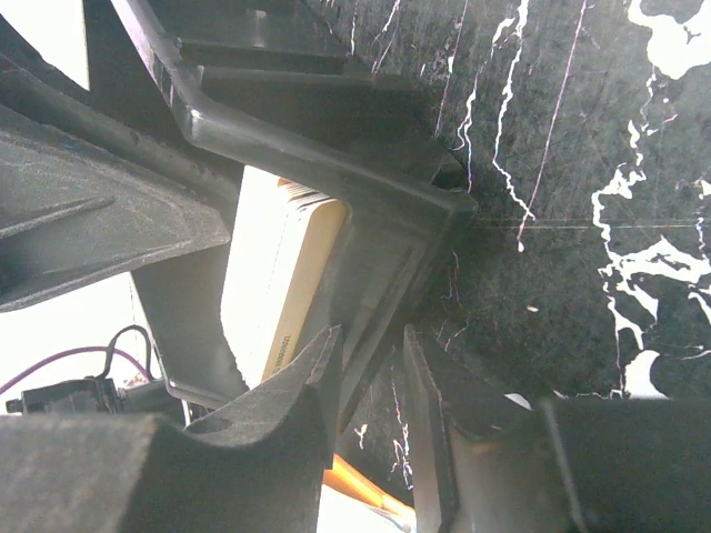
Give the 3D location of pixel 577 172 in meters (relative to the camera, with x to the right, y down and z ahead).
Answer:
(0.054, -0.023, 0.115)

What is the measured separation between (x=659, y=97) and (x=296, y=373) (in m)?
0.10

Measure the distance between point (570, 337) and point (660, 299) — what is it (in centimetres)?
2.6

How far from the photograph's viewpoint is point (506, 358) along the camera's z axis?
14.5cm

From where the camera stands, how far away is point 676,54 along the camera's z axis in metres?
0.09

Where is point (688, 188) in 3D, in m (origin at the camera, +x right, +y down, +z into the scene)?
(0.069, -0.016, 0.096)

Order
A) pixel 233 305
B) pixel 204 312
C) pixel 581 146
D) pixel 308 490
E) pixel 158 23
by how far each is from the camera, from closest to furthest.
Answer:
pixel 308 490 < pixel 581 146 < pixel 158 23 < pixel 233 305 < pixel 204 312

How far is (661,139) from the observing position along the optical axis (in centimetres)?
9.8

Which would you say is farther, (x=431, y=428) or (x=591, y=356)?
(x=591, y=356)

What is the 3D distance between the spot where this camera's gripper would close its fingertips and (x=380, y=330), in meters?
0.006

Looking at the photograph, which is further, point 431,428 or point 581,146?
point 581,146

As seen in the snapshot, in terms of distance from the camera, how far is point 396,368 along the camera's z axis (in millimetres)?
195

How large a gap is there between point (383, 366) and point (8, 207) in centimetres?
14.1

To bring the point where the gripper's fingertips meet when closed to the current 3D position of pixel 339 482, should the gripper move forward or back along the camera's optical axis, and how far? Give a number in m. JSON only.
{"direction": "forward", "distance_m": 0.062}

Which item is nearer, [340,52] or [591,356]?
[591,356]

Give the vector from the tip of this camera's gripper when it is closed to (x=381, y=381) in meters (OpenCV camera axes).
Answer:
(0.006, 0.029, 0.057)

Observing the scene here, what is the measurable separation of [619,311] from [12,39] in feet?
0.65

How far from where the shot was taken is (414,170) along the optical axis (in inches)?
5.34

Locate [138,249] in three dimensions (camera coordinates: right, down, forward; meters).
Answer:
(-0.070, -0.006, 0.160)

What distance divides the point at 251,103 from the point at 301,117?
15 mm

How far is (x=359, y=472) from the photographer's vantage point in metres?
0.23

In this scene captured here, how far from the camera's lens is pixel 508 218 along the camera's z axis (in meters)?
0.14

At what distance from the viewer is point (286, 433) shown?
6.8cm

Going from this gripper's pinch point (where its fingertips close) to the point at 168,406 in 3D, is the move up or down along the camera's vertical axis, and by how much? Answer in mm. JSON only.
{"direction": "down", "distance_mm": 116}

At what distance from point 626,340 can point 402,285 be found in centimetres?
5.7

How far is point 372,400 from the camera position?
0.21m

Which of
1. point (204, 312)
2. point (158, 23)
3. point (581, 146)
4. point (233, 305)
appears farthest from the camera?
point (204, 312)
